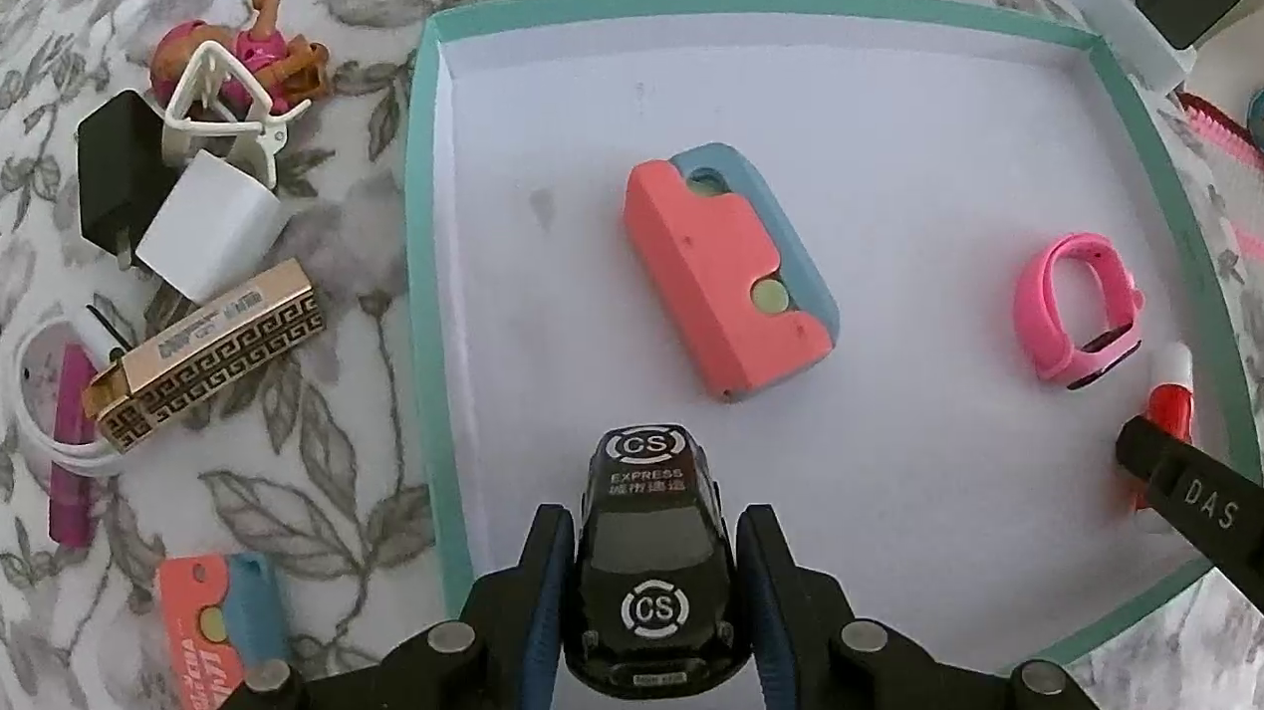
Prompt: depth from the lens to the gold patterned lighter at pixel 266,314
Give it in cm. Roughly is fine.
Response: around 14 centimetres

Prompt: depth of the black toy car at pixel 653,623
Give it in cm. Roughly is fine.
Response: around 10 centimetres

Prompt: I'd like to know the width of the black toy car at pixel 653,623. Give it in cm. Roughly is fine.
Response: around 3 centimetres

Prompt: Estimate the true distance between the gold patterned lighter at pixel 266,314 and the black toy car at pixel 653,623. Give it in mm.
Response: around 130 millimetres

